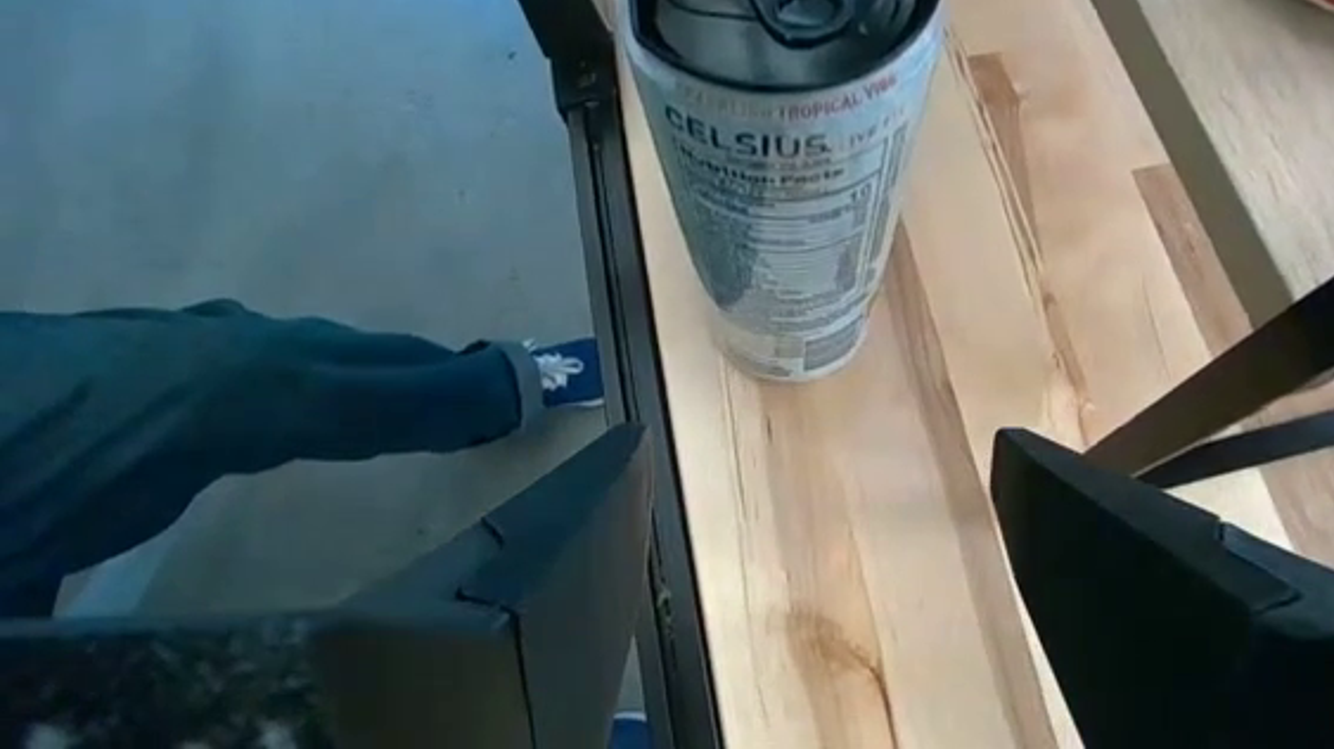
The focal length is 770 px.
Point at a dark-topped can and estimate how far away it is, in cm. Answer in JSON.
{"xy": [780, 13], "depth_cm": 12.5}
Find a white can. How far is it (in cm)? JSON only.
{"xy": [785, 157], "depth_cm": 13.2}
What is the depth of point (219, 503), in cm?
110.7
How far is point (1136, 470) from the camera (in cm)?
17.5
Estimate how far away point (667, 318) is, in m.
0.28
